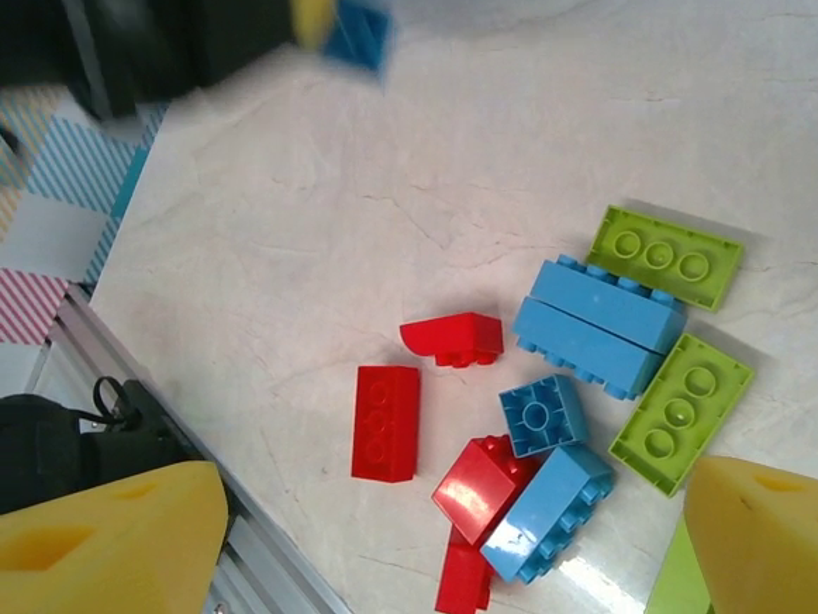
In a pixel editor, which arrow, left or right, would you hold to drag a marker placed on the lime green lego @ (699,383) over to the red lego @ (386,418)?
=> Left
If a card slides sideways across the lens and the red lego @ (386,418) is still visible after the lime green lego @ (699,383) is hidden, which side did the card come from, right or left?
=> Right
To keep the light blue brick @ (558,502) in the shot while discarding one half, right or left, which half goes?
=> Left
